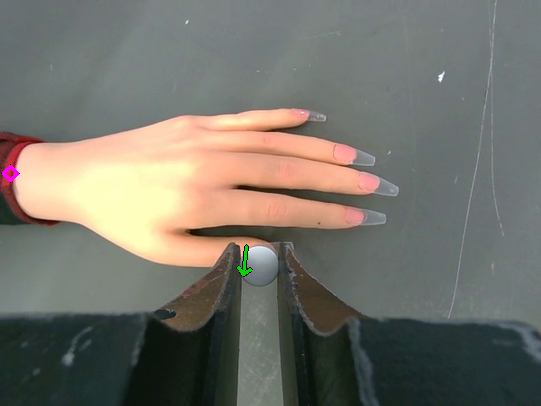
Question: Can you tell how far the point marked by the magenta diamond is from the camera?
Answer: 0.181 meters

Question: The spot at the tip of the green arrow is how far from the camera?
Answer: 0.104 meters

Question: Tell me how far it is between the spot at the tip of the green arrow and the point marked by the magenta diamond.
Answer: 0.161 meters

